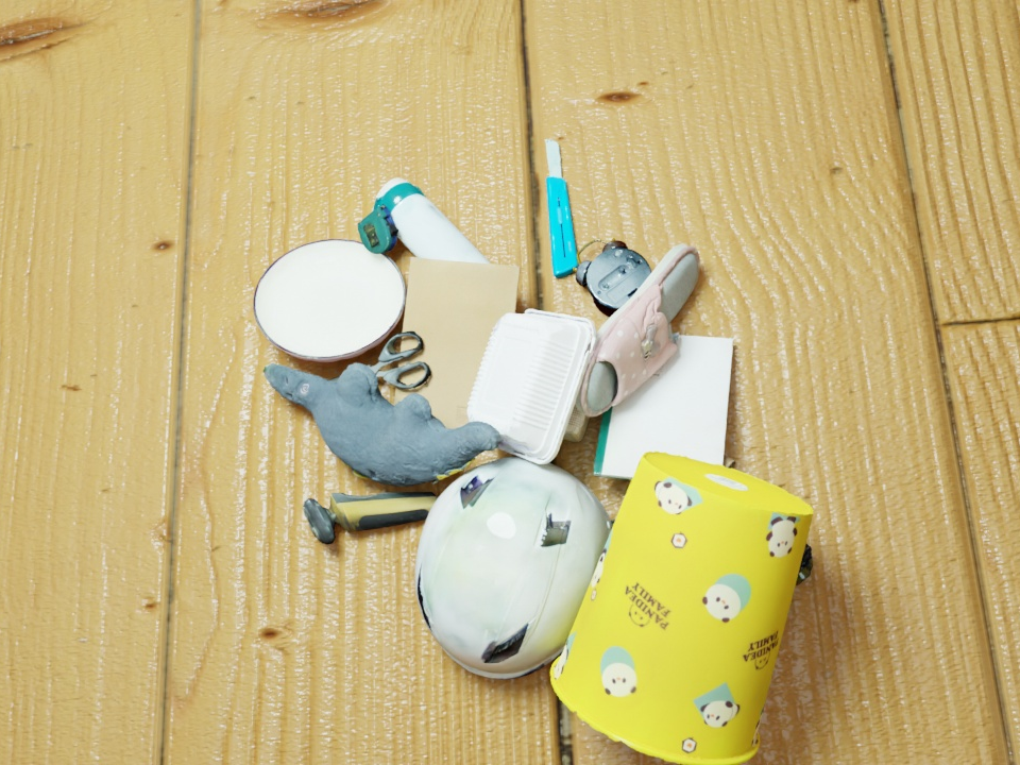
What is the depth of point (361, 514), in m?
1.161
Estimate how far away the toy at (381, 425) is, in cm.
117.7
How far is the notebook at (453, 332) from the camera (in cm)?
121.5
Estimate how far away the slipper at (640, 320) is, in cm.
117.4
